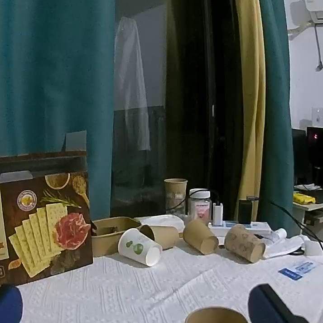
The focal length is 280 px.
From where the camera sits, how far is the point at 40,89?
0.62m

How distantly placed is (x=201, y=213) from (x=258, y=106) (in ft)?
2.11

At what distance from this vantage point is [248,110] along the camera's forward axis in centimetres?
122.0

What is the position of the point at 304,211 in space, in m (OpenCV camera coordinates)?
(0.740, 0.224, 1.283)

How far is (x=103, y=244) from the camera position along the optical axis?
64.5 centimetres

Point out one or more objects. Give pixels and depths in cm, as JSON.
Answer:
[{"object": "cracker box", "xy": [12, 230], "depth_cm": 46.8}]

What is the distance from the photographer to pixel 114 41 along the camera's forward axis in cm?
66.3

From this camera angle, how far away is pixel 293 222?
1.26 metres

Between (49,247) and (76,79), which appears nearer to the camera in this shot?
(49,247)

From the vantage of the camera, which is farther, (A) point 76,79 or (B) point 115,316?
(A) point 76,79

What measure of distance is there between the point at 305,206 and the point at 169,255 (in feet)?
3.06

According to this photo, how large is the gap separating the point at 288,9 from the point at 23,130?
2538mm

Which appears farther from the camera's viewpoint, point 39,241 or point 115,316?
point 39,241

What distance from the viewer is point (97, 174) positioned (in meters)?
0.71

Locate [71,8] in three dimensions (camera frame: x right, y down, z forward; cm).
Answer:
(-21.0, -39.4, 60.2)

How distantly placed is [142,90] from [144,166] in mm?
459

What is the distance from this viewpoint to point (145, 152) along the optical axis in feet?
5.49

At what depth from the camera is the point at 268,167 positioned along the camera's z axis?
1.27 metres
